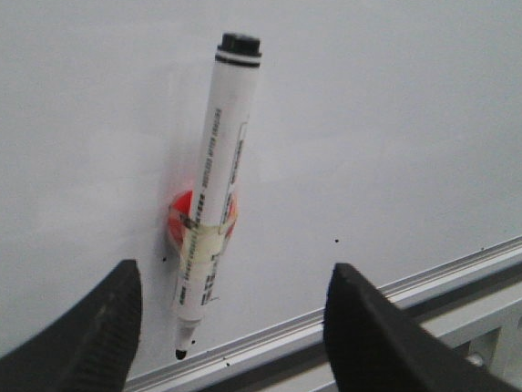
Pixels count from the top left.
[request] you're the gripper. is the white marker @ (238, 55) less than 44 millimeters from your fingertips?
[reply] No
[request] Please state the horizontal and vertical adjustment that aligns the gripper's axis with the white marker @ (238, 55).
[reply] Right: 2 millimeters; up: 54 millimeters
